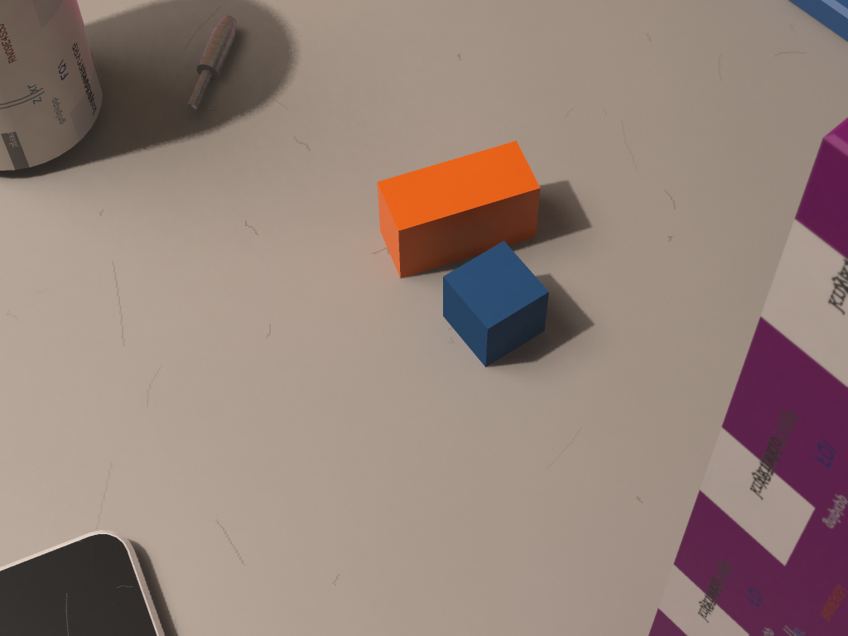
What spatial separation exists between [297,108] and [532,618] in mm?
211

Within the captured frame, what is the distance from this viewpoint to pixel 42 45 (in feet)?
1.59

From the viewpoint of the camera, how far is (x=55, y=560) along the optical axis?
1.450 ft

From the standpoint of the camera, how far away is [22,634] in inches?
16.93

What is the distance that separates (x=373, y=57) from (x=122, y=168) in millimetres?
103

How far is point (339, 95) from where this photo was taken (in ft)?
1.79

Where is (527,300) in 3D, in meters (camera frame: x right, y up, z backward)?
(0.033, 0.006, -0.470)

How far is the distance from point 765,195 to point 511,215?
95 mm

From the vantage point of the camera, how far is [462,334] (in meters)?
0.49

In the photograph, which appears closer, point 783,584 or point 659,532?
point 783,584

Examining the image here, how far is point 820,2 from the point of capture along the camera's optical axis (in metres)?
0.55

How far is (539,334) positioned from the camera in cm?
49.1

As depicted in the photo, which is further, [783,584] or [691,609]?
[691,609]

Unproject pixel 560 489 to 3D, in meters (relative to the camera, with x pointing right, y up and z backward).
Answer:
(0.043, -0.053, -0.462)

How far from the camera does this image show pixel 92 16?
0.57 metres

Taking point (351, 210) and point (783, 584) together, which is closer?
point (783, 584)

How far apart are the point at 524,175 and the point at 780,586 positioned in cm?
24.7
